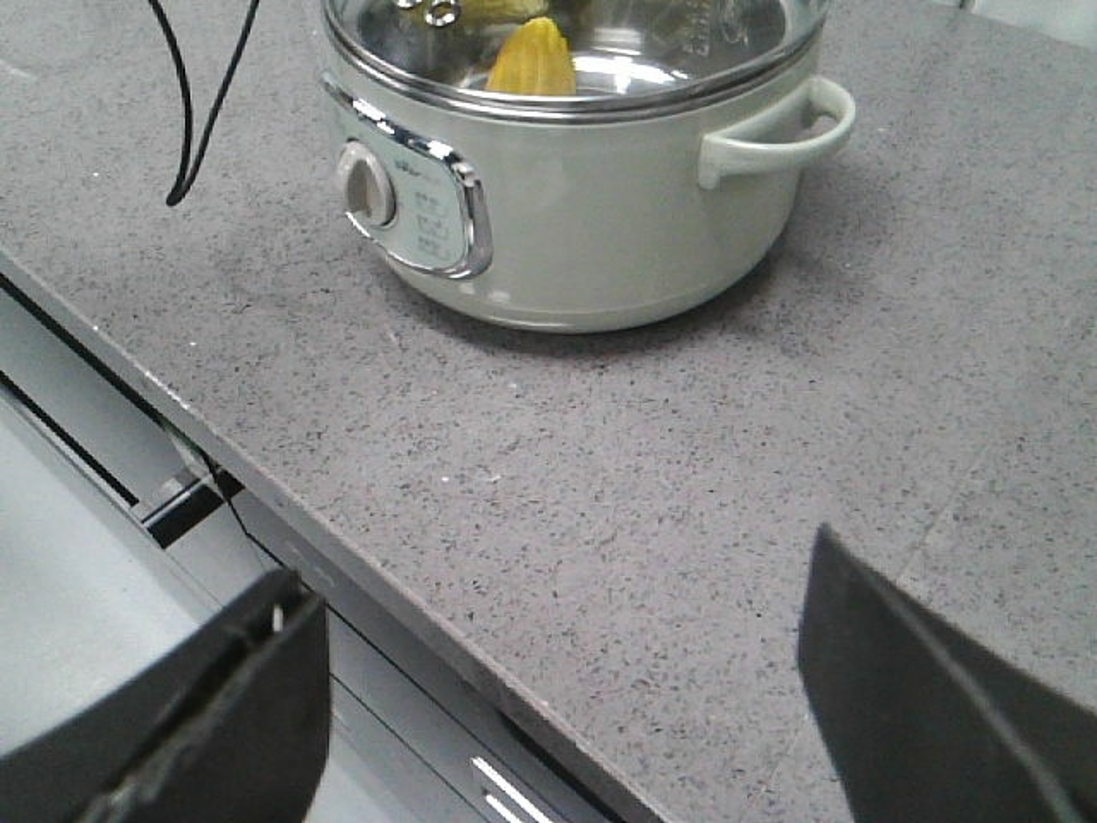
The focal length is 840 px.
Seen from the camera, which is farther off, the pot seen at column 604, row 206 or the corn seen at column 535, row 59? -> corn
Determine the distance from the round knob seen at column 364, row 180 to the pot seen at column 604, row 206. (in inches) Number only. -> 4.3
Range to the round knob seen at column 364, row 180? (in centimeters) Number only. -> 37.7
